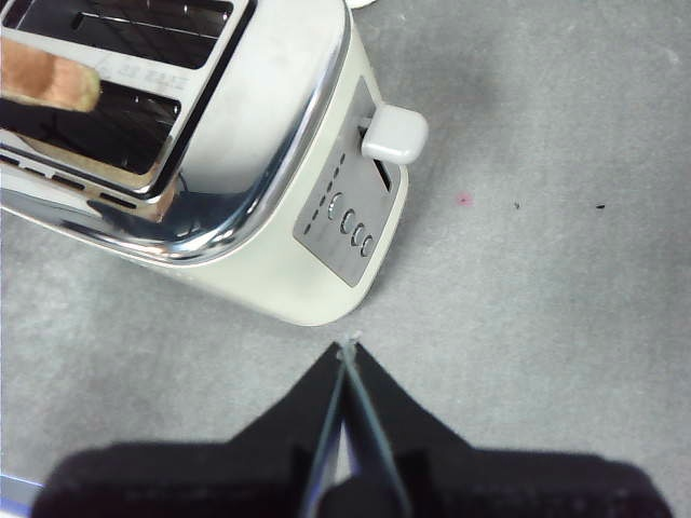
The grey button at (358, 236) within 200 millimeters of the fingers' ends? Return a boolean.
True
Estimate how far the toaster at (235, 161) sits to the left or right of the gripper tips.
It comes to 48 millimeters to the left.
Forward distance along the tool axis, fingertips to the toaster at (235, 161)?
83 millimeters forward.
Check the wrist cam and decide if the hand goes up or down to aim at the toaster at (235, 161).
Up, toward the toaster at (235, 161).
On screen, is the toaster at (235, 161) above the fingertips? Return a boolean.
True.
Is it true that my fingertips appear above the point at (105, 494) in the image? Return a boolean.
True.
